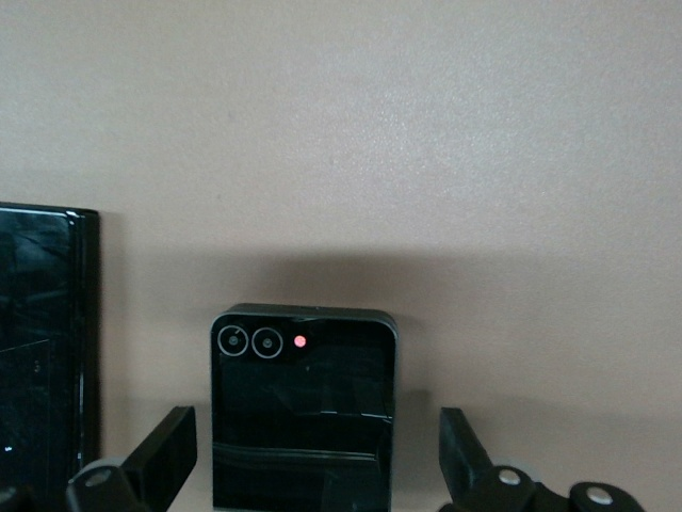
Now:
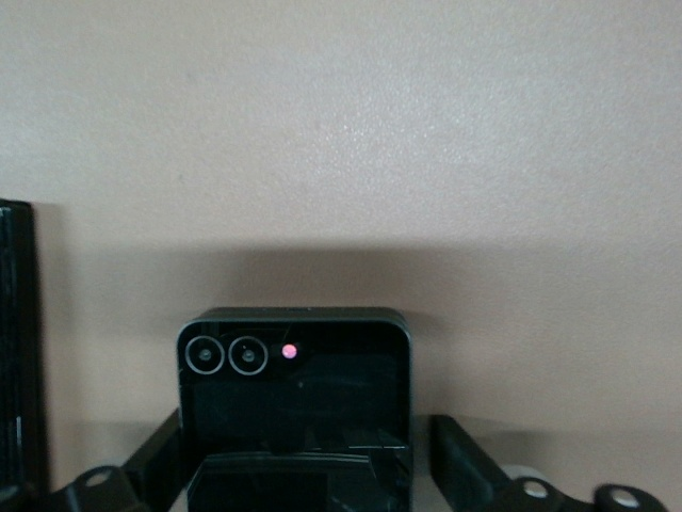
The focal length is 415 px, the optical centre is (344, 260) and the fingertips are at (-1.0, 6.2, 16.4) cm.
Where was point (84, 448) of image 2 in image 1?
[130, 414]
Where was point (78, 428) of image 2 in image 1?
[126, 397]
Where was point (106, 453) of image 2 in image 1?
[147, 419]
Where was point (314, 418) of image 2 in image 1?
[317, 395]
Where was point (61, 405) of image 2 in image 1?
[113, 378]
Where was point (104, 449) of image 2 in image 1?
[146, 416]
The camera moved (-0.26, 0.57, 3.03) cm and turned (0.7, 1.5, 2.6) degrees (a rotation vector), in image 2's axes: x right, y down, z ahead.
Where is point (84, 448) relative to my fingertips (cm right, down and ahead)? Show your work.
In image 1: (130, 414)
Lens distortion: small
Without the rotation = (130, 414) rotated by (-0.7, -1.5, -2.6) degrees = (122, 432)
Disparity in x = 122 - 84 = 38 px
Pixels from centre = 122 - 344 = -222 px
Depth = (focal length * move right - pixels from centre * move ahead) / disparity = (415 * (-0.26) - (-222) * 3.03) / 38 = (-107.9 - (-672.66)) / 38 = 564.76 / 38 = 14.9 cm
Right of the camera: about -9.5 cm
Down from the camera: about 6.8 cm
From the fingertips = (right, down, depth) - fingertips = (-9.5, 6.8, 14.9) - (-1.0, 6.2, 16.4) = (-8.5, 0.6, -1.5) cm
Would closing now pinch that exact spot? no
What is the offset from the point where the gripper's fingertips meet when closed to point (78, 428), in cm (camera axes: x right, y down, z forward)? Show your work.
In image 1: (126, 397)
Lens distortion: small
Without the rotation = (126, 397) rotated by (-0.7, -1.5, -2.6) degrees = (118, 415)
Disparity in x = 118 - 78 = 40 px
Pixels from centre = 118 - 344 = -226 px
Depth = (focal length * move right - pixels from centre * move ahead) / disparity = (415 * (-0.26) - (-226) * 3.03) / 40 = (-107.9 - (-684.78)) / 40 = 576.88 / 40 = 14.4 cm
Right of the camera: about -9.4 cm
Down from the camera: about 5.9 cm
From the fingertips = (right, down, depth) - fingertips = (-9.4, 5.9, 14.4) - (-1.0, 6.2, 16.4) = (-8.4, -0.3, -2.0) cm
Would closing now pinch that exact spot? no
